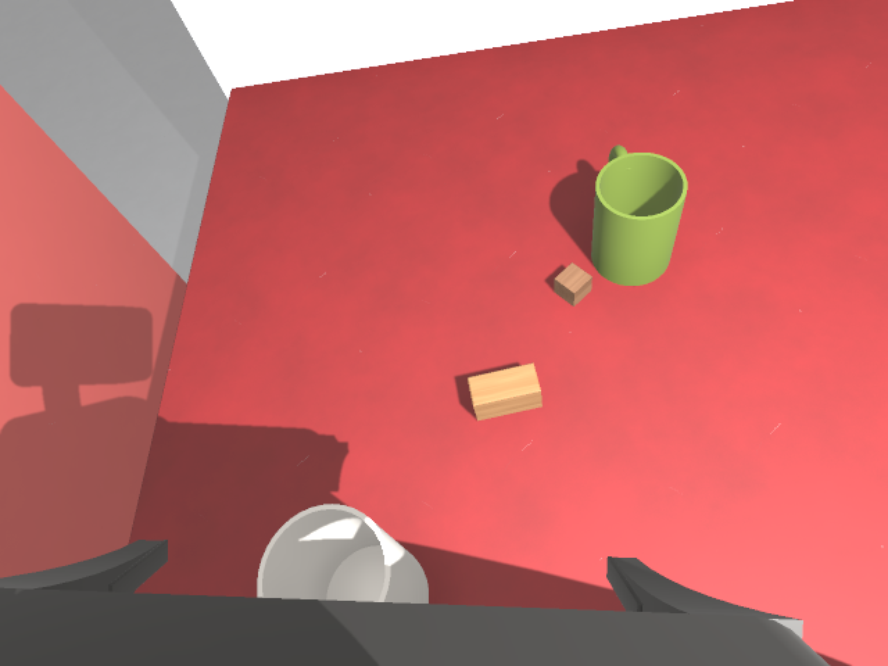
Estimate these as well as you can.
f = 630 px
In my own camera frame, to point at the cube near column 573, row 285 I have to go up.
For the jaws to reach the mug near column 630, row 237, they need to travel 6.1 inches right, 4.5 inches up and 13.4 inches forward.
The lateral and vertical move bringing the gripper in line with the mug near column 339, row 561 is 2.6 inches left and 4.9 inches down.
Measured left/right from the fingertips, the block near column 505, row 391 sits 2.2 inches right.
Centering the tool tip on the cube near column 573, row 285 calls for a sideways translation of 4.6 inches right.
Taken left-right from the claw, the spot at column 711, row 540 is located 7.7 inches right.
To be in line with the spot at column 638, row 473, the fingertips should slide 6.1 inches right.
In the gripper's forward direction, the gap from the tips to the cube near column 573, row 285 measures 14.9 inches.
